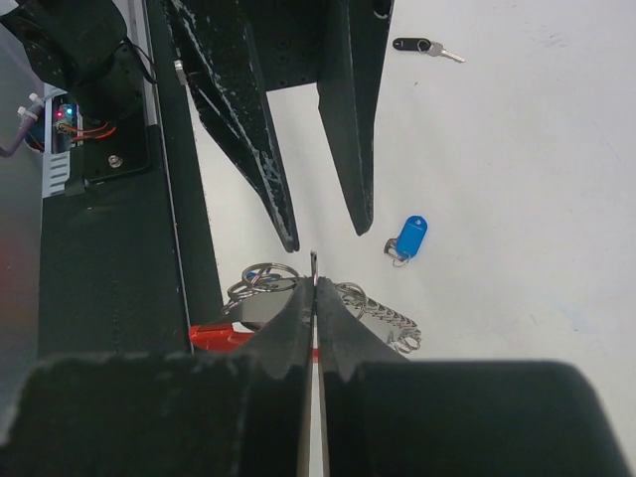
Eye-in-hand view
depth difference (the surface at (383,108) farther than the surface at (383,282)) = 89 millimetres
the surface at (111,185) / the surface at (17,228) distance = 103 millimetres
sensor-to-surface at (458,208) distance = 394 millimetres
